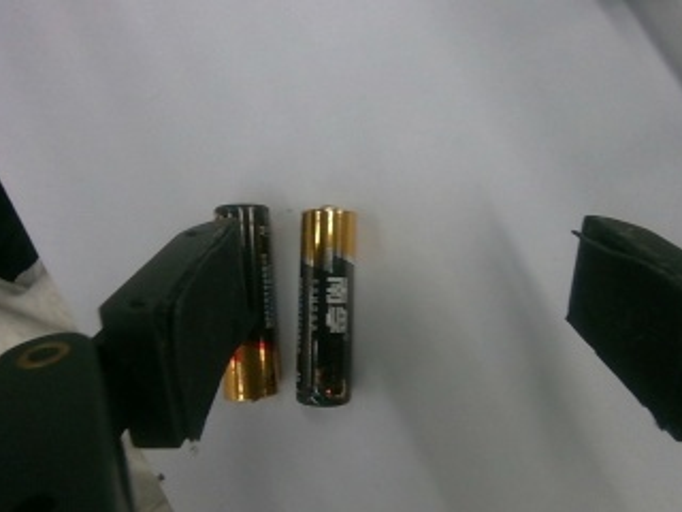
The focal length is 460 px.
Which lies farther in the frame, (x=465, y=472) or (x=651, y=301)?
(x=465, y=472)

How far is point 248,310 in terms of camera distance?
120mm

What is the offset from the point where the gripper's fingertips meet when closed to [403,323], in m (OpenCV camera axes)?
(0.000, 0.010, 0.013)

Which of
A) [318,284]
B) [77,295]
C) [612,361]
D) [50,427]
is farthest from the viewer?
[77,295]

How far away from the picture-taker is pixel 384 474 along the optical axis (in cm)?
12.3

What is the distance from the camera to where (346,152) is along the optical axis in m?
0.13

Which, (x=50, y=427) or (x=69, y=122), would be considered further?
(x=69, y=122)

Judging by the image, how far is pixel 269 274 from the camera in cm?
12.3

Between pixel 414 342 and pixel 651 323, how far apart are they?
0.202 ft

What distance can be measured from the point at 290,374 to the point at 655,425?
98mm

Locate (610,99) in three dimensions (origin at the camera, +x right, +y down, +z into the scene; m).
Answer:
(0.074, -0.043, 0.121)

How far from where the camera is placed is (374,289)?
0.414 feet

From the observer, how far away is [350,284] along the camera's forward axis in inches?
4.67

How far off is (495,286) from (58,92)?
0.14 metres

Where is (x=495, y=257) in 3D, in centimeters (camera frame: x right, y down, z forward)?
(4.2, 0.0, 12.3)

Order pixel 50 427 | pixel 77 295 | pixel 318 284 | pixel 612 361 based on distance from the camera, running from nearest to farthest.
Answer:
pixel 50 427
pixel 612 361
pixel 318 284
pixel 77 295

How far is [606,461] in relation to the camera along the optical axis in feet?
0.38

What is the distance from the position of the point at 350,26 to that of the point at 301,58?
0.055ft

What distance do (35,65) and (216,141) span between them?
2.37 inches

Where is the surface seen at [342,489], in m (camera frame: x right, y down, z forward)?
(0.000, 0.063, 0.124)

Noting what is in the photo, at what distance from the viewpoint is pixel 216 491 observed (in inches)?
5.05

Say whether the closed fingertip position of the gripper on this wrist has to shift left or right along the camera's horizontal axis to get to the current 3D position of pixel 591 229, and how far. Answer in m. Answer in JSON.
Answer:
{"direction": "right", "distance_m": 0.033}

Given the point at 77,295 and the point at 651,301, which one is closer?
the point at 651,301

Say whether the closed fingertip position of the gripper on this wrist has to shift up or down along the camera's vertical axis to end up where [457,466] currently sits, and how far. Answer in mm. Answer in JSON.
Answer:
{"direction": "down", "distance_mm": 47}

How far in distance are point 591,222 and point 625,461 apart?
7.1cm

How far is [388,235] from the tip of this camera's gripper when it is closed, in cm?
2.1

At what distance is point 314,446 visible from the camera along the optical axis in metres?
0.13
